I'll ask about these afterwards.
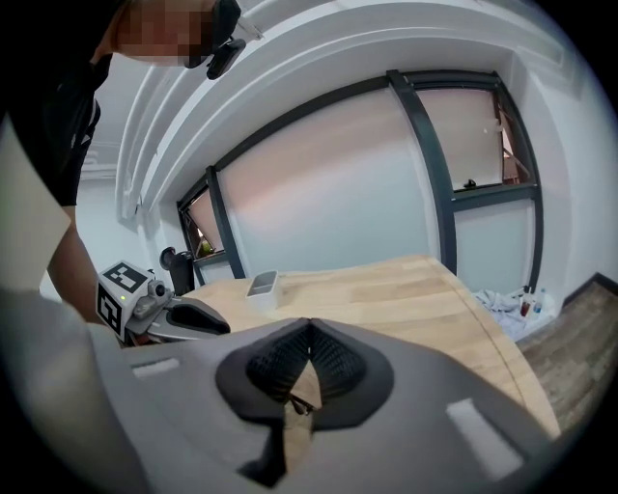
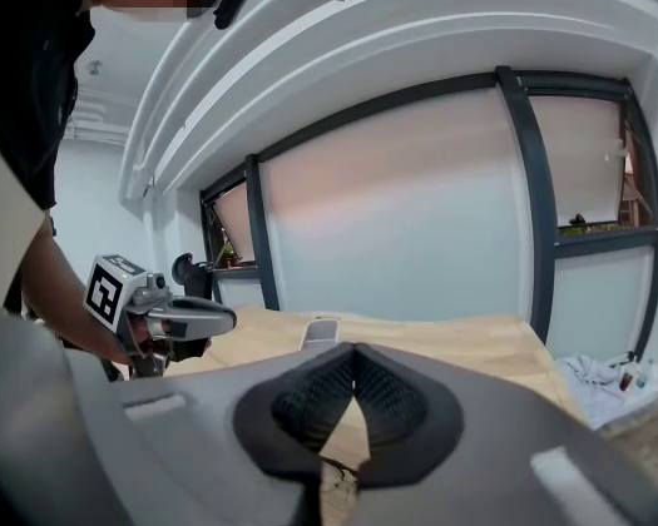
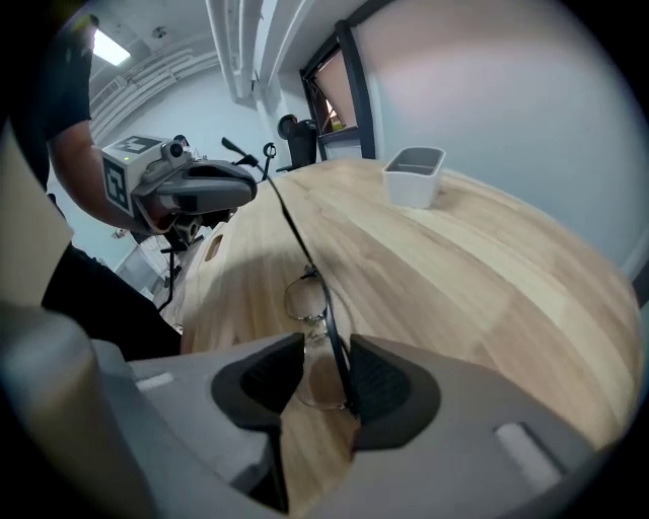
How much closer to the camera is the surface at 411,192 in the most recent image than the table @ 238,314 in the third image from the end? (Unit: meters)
0.201 meters
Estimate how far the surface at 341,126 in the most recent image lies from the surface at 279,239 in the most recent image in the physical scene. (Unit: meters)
approx. 1.782 meters
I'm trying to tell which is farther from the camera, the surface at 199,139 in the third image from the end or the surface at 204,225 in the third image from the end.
the surface at 204,225 in the third image from the end
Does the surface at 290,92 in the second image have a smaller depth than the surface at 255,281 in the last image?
no
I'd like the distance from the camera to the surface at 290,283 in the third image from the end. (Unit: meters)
approx. 0.604 meters
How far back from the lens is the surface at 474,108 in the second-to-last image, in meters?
approx. 0.590 meters
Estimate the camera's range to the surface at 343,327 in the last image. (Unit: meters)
approx. 0.126 meters
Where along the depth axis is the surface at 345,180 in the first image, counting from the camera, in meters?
approx. 0.881 meters
